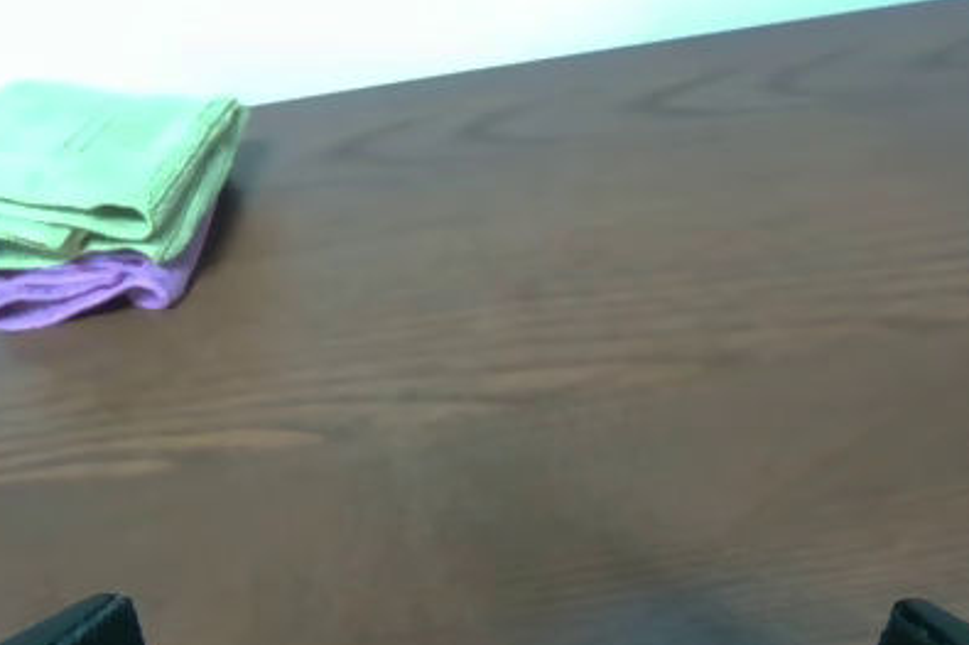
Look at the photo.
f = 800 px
> How far is the purple cloth at <35, 297> from the end of the gripper fingers?
a. 191 mm
b. 777 mm
c. 385 mm
d. 1565 mm
c
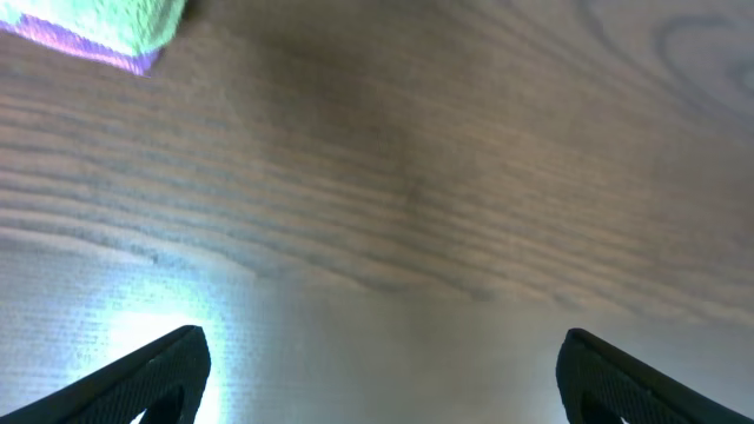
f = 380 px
> How far is the purple cloth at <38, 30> from the end of the gripper fingers?
a. 154 mm
b. 109 mm
c. 77 mm
d. 218 mm
d
